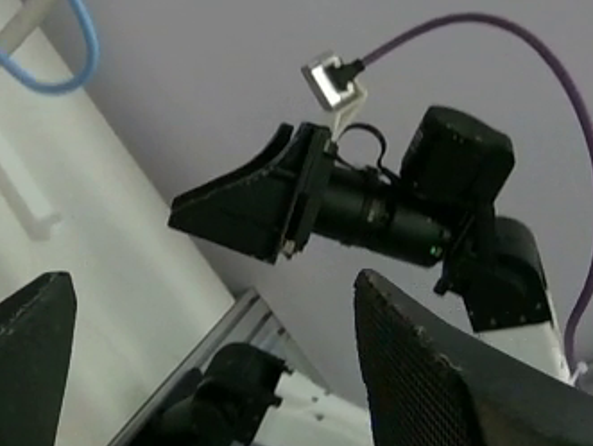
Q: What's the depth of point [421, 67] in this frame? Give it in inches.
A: 32.9 inches
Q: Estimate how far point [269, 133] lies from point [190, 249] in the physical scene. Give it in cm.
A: 18.8 centimetres
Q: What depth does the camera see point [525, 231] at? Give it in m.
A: 0.567 metres
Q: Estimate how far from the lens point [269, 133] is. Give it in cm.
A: 91.5 centimetres
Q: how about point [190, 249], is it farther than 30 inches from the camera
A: Yes
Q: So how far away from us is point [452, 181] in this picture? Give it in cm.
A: 51.1 centimetres
